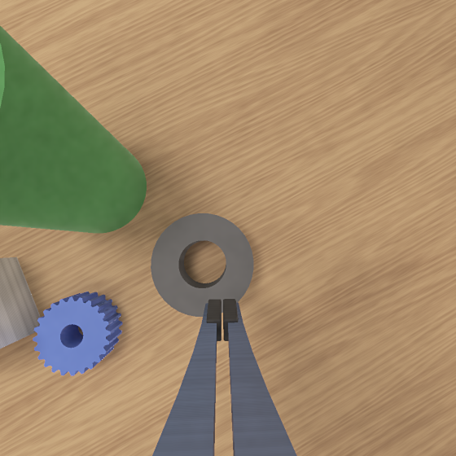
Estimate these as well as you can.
- the gear at (x=68, y=337) separation from fingertips: 0.12 m
- the roll of tape at (x=177, y=275) offset from gripper (L/R): left: 0.03 m
- forward reach from the gripper tips to the roll of tape at (x=177, y=275): 0.04 m
- TCP proximity winner pixel (x=127, y=81) vs the mug at (x=59, y=155): the mug at (x=59, y=155)
- horizontal and vertical end effector correction for pixel (x=397, y=164): right: 0.14 m and up: 0.07 m
- fingertip-to-pixel (x=232, y=94) displacement: right: 0.01 m, up: 0.13 m and forward: 0.10 m
